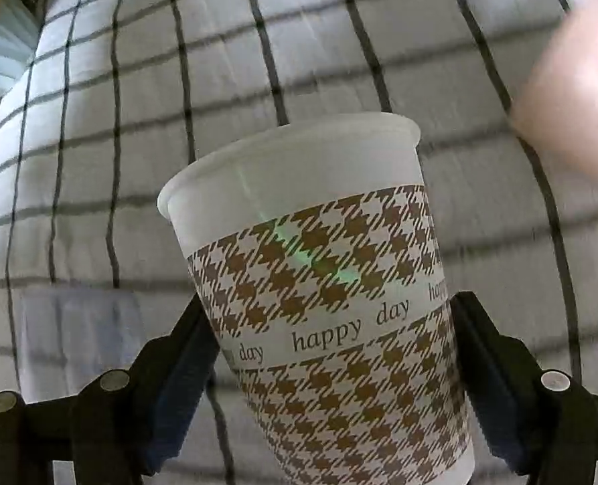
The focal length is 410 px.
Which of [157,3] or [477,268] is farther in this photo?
[157,3]

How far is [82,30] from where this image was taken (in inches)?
11.45

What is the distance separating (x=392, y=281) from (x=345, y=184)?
0.070 ft

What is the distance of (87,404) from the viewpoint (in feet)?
0.228

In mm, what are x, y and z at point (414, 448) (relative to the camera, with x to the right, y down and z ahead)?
(24, 46, 80)

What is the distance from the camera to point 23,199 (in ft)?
0.898

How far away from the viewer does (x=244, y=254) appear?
0.263ft

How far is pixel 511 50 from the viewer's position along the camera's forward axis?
0.174 metres

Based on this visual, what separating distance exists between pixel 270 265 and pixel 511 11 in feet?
0.657

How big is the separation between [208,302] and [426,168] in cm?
12.8

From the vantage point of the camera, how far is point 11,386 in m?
0.252

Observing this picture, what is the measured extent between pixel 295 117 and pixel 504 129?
0.346ft

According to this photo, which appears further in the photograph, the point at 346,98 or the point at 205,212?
the point at 346,98

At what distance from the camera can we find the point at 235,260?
8.1 cm

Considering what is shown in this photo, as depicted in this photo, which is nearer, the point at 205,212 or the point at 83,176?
the point at 205,212

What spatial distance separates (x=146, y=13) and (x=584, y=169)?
30.4 cm

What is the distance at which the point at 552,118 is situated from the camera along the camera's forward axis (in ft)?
0.397

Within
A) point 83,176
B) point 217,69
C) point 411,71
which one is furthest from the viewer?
point 83,176

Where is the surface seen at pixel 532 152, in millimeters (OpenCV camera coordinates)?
(107, -39, 165)

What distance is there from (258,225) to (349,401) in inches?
1.55

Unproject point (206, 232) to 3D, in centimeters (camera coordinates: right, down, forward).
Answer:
(-1.9, -0.2, 8.4)

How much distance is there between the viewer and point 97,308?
230 millimetres

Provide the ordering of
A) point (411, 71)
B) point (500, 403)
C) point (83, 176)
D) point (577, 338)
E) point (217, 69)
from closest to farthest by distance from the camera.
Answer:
point (500, 403) < point (577, 338) < point (411, 71) < point (217, 69) < point (83, 176)
